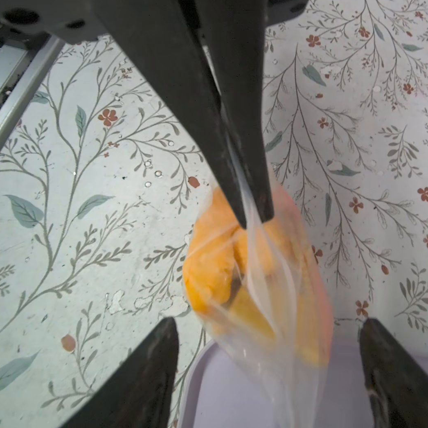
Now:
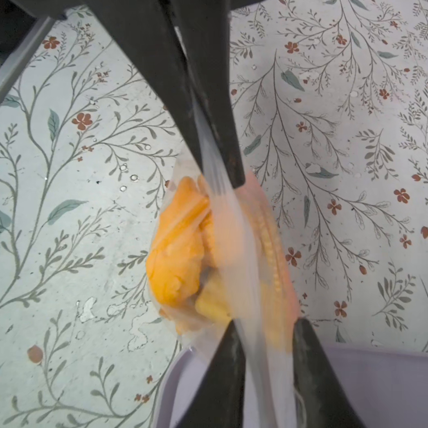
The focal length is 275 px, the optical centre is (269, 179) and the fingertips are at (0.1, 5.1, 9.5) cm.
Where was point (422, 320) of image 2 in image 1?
out of view
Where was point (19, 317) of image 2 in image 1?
[53, 307]
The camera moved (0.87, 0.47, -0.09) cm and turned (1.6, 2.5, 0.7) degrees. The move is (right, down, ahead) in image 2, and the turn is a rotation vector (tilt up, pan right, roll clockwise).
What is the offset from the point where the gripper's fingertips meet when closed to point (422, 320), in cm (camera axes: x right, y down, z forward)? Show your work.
Match in image 1: out of view, so can't triangulate
Depth ≈ 23.8 cm
Right of the camera ≈ 13.3 cm
Down from the camera ≈ 11.4 cm
From the fingertips = (right, down, depth) - fingertips = (13.3, 11.4, 23.8) - (0.1, 5.1, 9.5) = (13.2, 6.3, 14.3) cm
Would closing now pinch that exact spot? no
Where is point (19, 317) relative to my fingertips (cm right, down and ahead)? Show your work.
Match in image 1: (53, 307)
Lens distortion: small
With the camera's turn undone = (53, 307) rotated by (-1.6, -2.5, -0.7) degrees = (31, 324)
Parallax in x = 31 - 19 = 12 px
Pixels from centre = 31 - 269 = -238 px
Depth = (focal length * move right - pixels from centre * move ahead) / parallax = (275 * 0.87 - (-238) * (-0.09)) / 12 = (239.25 - 21.42) / 12 = 217.83 / 12 = 18.2 cm
Right of the camera ≈ -16.6 cm
Down from the camera ≈ 8.6 cm
From the fingertips = (right, down, depth) - fingertips = (-16.6, 8.6, 18.2) - (0.1, 5.1, 9.5) = (-16.7, 3.5, 8.7) cm
Would closing now pinch that exact spot? no
